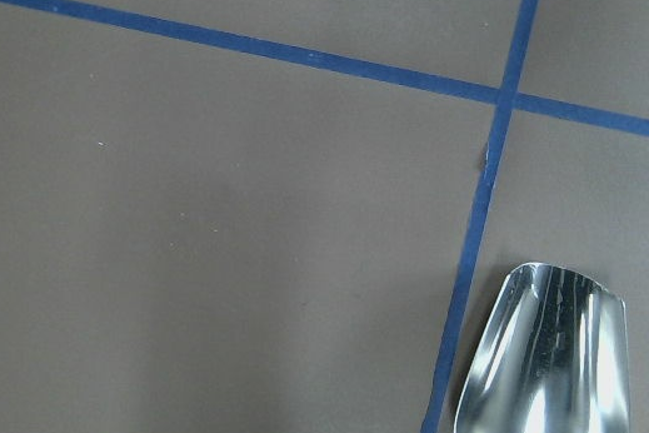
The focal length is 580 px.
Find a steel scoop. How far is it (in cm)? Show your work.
Position in the image: (540, 427)
Opposite edges: (458, 407), (628, 407)
Size in the image = 628 - 458 = 170 px
True size ≈ 9.7 cm
Depth = focal length * true size / size in the image = 580 * 9.7 / 170 = 33.1 cm
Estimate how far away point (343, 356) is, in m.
0.363
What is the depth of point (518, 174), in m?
0.356
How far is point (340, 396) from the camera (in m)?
0.364
